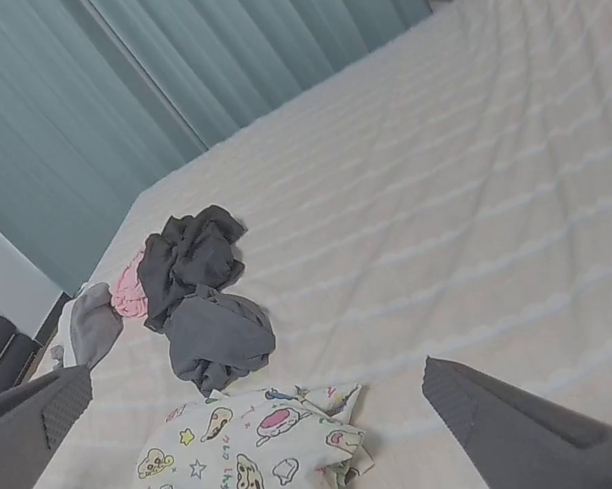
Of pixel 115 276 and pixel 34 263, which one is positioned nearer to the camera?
pixel 115 276

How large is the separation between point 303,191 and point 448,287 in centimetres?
43.4

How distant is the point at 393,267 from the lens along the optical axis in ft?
1.631

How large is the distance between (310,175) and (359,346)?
1.564 feet

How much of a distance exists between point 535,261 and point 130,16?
5.750 feet

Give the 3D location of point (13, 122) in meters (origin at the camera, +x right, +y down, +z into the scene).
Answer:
(-1.645, -0.653, 1.521)

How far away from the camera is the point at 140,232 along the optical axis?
1.195 metres

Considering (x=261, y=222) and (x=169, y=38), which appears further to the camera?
(x=169, y=38)

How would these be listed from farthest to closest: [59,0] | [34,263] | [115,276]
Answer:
1. [34,263]
2. [59,0]
3. [115,276]

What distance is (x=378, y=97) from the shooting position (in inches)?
36.03

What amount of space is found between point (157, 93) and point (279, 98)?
606 mm

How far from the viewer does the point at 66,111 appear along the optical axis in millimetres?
1532

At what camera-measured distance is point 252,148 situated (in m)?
1.182

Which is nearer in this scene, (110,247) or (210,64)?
(110,247)

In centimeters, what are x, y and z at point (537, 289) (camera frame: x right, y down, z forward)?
(24.7, 5.3, 35.7)

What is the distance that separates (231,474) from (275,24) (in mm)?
1647

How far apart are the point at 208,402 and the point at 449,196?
44.3cm

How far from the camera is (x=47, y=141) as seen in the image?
1.619 meters

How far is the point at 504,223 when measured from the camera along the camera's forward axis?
1.444 feet

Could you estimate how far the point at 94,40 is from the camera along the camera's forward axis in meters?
1.330

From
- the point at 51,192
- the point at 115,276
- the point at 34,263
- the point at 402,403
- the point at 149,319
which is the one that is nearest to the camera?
the point at 402,403

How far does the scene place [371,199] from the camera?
0.628 meters

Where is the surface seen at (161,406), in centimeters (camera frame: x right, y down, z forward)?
(-22.2, 26.6, 52.6)
